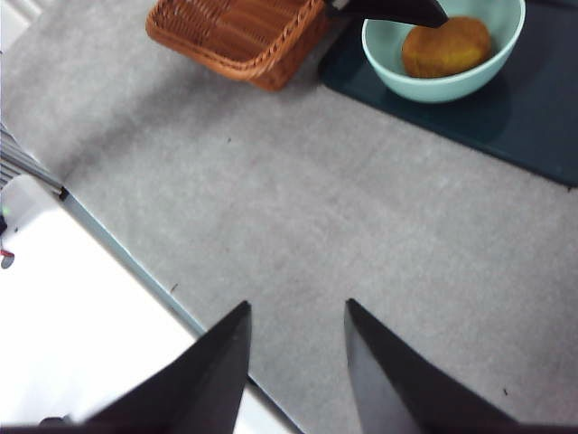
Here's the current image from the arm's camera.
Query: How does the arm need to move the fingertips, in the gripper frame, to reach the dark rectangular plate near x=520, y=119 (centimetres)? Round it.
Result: 18 centimeters right, 3 centimeters up, 23 centimeters forward
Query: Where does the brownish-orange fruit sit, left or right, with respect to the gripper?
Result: Right
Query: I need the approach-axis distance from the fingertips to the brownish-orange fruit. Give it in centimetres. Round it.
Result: Roughly 24 centimeters
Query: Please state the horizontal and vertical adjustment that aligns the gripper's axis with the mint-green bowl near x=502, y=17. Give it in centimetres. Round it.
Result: 16 centimeters right, 10 centimeters up
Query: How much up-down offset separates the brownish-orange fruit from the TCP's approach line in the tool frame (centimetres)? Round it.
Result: 8 centimeters up
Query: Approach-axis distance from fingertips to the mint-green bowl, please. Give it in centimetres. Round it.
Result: Roughly 26 centimeters
